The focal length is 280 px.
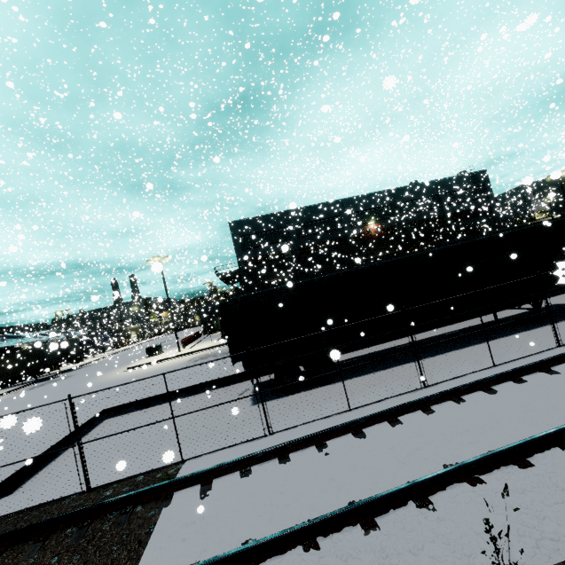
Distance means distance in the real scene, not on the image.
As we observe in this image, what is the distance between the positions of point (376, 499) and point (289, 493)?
1.45m

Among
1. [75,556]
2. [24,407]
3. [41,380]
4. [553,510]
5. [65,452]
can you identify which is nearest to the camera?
[553,510]

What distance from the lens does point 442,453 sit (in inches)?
179

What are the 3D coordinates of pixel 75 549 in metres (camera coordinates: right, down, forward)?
(-3.22, 4.16, 4.43)

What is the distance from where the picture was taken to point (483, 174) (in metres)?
44.4

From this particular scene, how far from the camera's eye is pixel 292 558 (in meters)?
3.35

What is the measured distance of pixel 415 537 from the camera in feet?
10.7

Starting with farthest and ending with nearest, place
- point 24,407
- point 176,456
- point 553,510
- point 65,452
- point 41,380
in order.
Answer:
point 41,380 > point 24,407 > point 65,452 > point 176,456 > point 553,510

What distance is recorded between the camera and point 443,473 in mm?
3869

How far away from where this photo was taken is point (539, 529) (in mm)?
3079

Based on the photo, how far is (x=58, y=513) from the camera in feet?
18.1

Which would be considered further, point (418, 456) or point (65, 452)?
point (65, 452)

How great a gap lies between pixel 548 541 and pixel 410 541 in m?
1.37

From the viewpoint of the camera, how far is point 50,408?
17438 mm

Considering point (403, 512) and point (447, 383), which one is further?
point (447, 383)

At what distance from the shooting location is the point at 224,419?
951 centimetres

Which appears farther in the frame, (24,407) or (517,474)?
(24,407)

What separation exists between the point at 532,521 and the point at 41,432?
15525 mm

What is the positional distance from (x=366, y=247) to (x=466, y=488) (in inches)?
1575

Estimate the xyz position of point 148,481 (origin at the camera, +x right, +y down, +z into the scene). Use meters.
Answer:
(-2.79, 4.14, 5.92)

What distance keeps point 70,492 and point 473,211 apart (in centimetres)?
5328

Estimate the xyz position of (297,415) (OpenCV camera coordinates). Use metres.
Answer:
(0.41, 3.57, 7.64)

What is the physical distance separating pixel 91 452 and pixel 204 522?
24.5 ft
